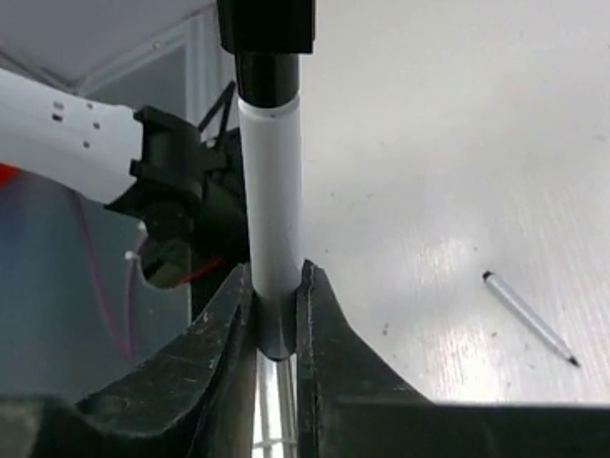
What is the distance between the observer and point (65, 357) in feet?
2.230

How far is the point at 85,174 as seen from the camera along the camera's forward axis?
18.66 inches

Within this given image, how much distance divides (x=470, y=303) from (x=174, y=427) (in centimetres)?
44.5

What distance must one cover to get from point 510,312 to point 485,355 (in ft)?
0.117

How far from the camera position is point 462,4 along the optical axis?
1.925 ft

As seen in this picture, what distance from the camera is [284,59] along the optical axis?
3.46 inches

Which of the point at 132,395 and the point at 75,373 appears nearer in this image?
the point at 132,395

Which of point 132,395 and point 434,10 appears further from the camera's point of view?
point 434,10

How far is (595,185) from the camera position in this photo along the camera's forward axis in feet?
1.537

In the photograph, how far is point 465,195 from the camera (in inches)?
20.41

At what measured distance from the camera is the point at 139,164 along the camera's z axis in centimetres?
48.9

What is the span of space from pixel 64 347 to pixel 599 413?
71.3 centimetres

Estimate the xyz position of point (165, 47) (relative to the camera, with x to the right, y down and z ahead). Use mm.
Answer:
(-168, -219, 778)

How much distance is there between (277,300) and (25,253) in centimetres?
72.4

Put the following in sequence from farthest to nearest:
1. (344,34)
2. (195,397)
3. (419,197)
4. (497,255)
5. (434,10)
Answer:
(344,34)
(434,10)
(419,197)
(497,255)
(195,397)

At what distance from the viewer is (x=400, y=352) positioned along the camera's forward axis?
49.9 cm

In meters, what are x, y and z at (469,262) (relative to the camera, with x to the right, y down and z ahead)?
(0.124, 0.025, 0.497)

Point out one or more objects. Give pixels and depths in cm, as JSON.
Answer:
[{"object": "white pen", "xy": [270, 194], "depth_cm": 10.5}]
